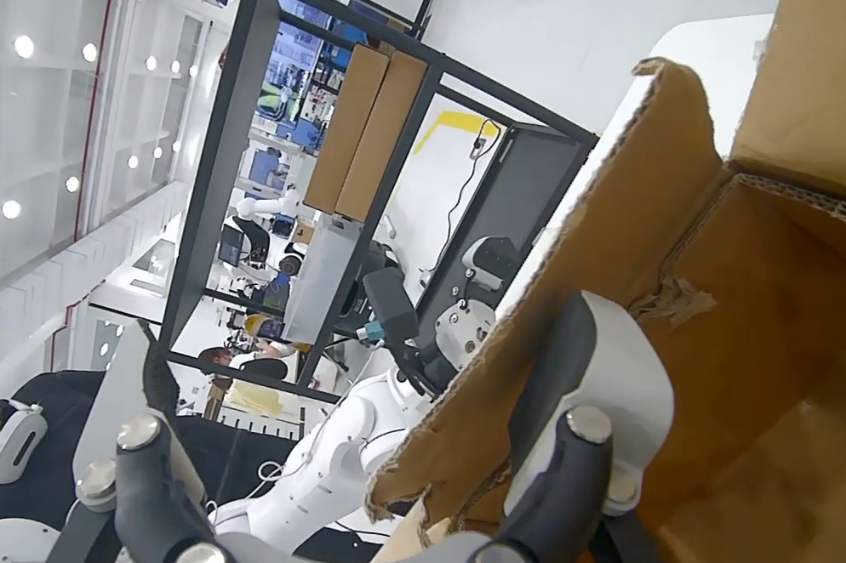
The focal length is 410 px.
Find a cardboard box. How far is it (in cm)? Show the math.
Location: (406, 72)
Endpoints: (347, 216), (411, 57)
Size in the image = √((411 − 347)² + (216 − 57)²) = 171 px
True size ≈ 30.7 cm
Depth = focal length × true size / size in the image = 410 × 30.7 / 171 = 73.6 cm
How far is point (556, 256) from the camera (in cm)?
10.8
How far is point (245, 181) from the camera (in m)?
4.21
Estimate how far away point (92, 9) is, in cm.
428.4
